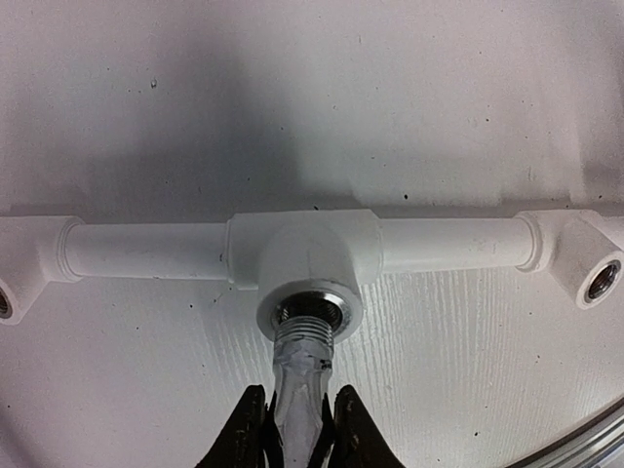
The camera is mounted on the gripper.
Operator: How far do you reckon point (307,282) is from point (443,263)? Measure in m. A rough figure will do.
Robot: 0.08 m
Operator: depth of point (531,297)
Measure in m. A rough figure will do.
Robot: 0.18 m
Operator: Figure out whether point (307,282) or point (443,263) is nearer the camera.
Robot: Point (307,282)
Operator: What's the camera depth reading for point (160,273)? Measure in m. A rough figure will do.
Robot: 0.14 m
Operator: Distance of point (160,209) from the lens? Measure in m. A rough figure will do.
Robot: 0.16 m
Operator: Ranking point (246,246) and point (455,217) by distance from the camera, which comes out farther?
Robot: Point (455,217)
